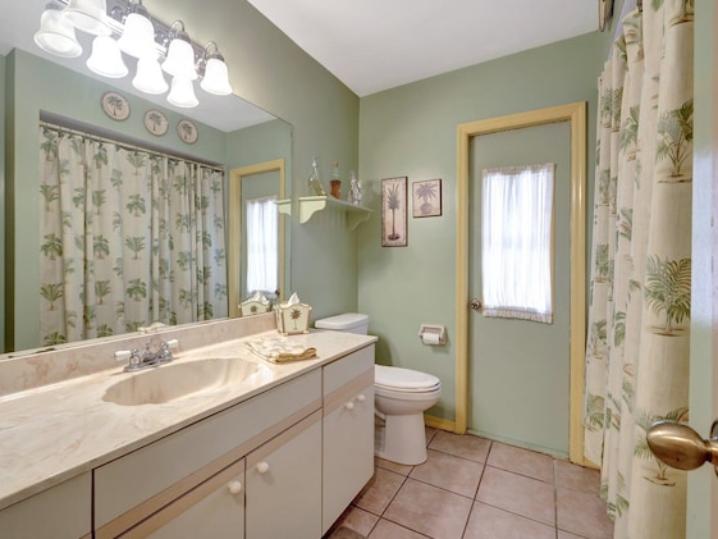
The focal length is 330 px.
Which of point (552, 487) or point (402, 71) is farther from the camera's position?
point (402, 71)

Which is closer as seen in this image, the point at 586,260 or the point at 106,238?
the point at 106,238

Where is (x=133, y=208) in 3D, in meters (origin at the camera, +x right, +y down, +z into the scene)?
(-0.86, -0.23, 1.21)

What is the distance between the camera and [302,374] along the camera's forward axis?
1.18 meters

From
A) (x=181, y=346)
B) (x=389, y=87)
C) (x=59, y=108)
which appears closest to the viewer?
(x=59, y=108)

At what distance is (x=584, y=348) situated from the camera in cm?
194

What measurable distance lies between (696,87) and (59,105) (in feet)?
5.03

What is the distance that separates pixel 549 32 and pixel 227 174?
198cm

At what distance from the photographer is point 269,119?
1782mm

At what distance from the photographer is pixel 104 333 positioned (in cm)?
112

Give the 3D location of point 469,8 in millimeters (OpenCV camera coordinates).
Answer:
(569, -1358, 1718)

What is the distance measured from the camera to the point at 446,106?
7.52 feet

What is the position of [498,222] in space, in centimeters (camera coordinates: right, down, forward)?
(92, -31, 220)

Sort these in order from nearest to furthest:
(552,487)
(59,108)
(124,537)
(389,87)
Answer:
(124,537) < (59,108) < (552,487) < (389,87)

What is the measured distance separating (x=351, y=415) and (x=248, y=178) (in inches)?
49.7

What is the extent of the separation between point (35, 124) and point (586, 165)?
97.8 inches

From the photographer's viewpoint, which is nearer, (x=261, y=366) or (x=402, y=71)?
(x=261, y=366)

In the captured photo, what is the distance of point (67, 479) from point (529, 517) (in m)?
1.79

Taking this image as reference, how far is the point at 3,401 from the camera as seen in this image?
852mm

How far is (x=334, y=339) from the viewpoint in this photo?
5.37 feet

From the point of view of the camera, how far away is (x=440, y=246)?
2318 mm

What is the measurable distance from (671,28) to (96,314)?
1735 mm

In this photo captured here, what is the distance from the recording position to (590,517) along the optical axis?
154 centimetres
